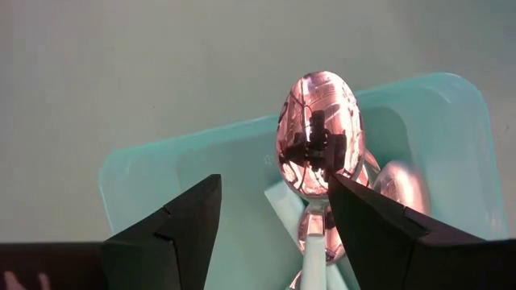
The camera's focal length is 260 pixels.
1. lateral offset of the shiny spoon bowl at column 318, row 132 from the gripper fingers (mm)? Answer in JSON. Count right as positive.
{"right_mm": 16}
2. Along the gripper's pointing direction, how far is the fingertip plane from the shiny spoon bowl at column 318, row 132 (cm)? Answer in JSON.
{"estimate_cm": 1.4}
